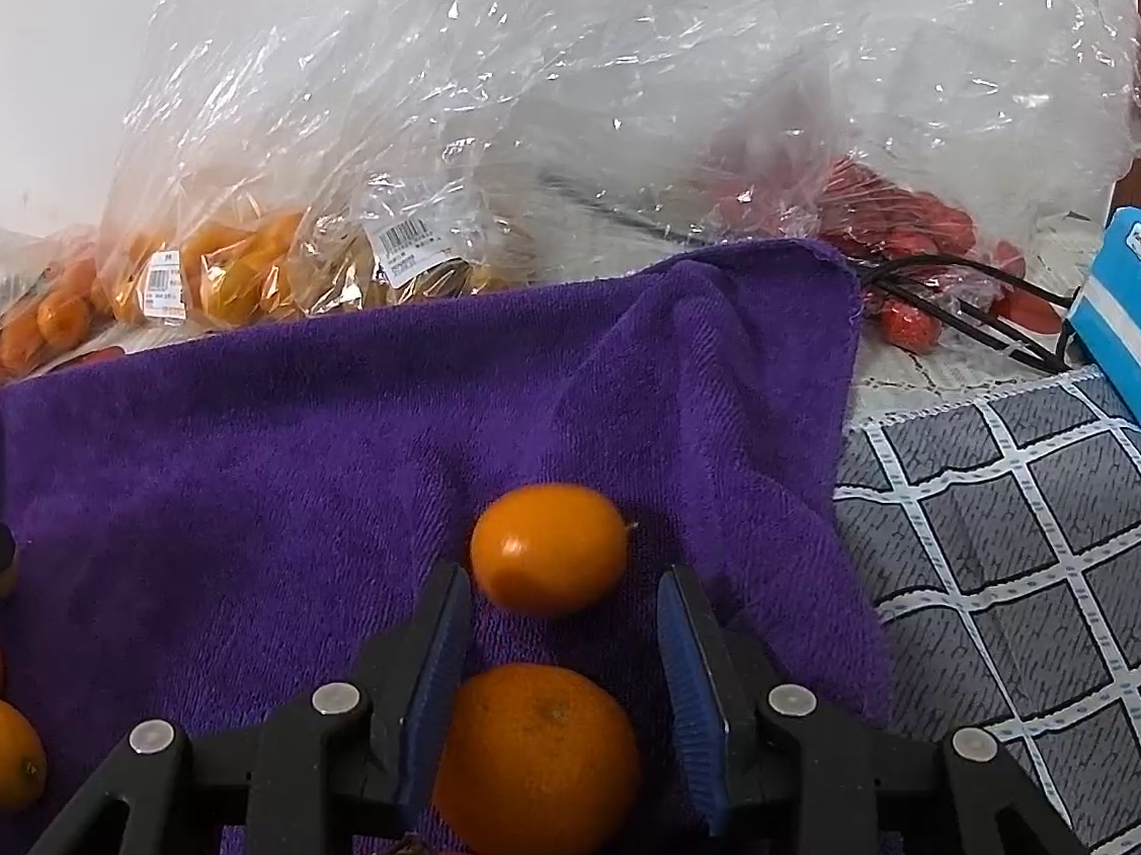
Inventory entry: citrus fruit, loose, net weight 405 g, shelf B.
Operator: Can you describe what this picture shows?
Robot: A black gripper with blue pads reaches toward orange fruits on a purple towel, with clear plastic bags of orange, yellow and red produce behind it and a grey checked cloth to the right.
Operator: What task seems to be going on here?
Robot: Picking up fruit with a gripper
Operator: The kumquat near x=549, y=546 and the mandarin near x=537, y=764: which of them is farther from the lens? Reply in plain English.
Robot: The farther one is the kumquat.
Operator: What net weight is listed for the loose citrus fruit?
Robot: The listed net weight is 405 g.
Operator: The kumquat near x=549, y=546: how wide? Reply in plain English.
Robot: Around 1.4 inches across.
